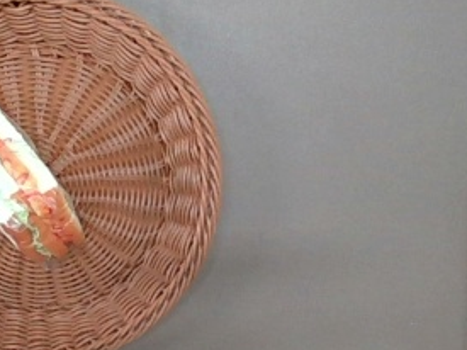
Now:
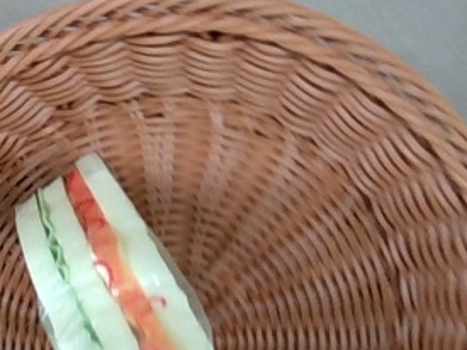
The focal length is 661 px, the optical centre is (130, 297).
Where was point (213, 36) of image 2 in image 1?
[14, 4]
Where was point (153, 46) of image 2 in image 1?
out of view
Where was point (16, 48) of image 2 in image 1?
out of view
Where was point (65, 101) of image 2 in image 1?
out of view
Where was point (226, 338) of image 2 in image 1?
[67, 177]
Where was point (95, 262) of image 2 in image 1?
out of view
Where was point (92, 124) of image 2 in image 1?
out of view
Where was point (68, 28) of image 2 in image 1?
out of view
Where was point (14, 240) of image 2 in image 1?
out of view
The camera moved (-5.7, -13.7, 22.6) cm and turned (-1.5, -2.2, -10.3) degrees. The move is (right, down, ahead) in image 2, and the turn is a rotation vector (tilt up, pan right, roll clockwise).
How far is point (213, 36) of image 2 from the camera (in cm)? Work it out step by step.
In image 1: (14, 4)
Lens distortion: small
With the camera's turn undone = (14, 4) rotated by (1.5, 2.2, 10.3) degrees = (95, -29)
Shift in x = 95 - 213 = -118 px
Pixels from centre = 95 - 130 = -35 px
Depth = (focal length * move right - pixels from centre * move ahead) / shift = (661 * (-5.7) - (-35) * 22.6) / (-118) = (-3767.7 - (-791)) / (-118) = -2976.7 / (-118) = 25.2 cm
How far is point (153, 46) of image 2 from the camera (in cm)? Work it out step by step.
In image 1: out of view, so can't triangulate
Depth by eye ~ 25.7 cm
